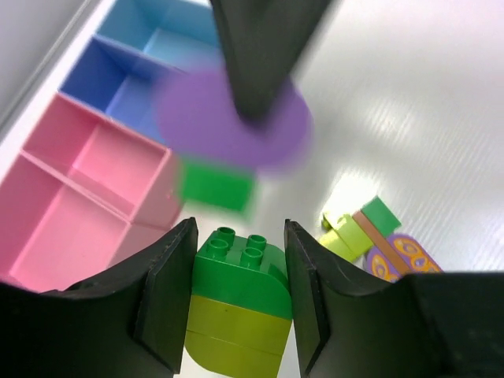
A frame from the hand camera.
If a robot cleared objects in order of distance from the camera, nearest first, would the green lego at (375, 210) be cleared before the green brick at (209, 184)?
no
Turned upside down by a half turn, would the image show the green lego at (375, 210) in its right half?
no
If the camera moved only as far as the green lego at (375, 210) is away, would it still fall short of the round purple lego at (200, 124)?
no
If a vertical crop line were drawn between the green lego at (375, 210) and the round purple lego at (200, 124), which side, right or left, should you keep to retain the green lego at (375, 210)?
right
